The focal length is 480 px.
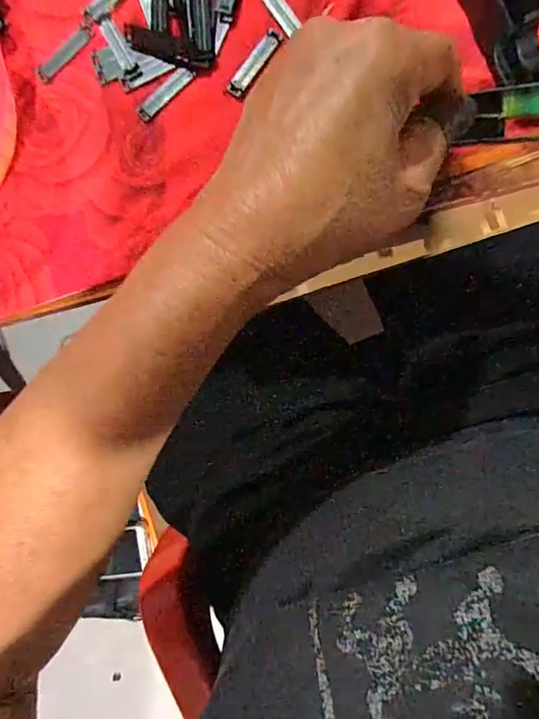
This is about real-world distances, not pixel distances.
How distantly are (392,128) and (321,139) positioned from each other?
2.5 centimetres

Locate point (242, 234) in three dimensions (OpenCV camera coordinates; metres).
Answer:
(-0.009, -0.042, 0.164)

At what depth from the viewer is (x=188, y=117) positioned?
0.308 metres

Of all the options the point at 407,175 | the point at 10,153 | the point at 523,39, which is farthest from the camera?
the point at 10,153

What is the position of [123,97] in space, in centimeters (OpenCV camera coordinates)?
(-9.4, -16.8, 31.2)

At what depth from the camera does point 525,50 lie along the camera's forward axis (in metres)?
0.275

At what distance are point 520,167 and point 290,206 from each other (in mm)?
207

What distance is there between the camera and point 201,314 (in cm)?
16.5

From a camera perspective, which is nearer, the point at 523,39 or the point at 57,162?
the point at 523,39

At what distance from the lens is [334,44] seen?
6.41 inches

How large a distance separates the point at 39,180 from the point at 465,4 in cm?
28.2

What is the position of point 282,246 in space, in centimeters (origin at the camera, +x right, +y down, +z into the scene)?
(0.4, -3.9, 16.6)

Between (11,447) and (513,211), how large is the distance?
309 millimetres

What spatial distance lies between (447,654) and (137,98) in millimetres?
341

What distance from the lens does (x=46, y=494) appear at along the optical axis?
0.562ft

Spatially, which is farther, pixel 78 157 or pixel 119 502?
pixel 78 157

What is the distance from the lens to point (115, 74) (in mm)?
310

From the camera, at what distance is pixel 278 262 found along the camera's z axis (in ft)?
0.553

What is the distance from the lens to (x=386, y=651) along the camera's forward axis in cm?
18.8

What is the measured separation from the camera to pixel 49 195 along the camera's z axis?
1.021ft

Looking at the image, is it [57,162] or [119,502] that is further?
[57,162]

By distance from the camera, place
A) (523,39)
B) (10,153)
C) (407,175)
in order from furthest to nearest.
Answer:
(10,153), (523,39), (407,175)

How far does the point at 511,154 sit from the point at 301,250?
7.83 inches
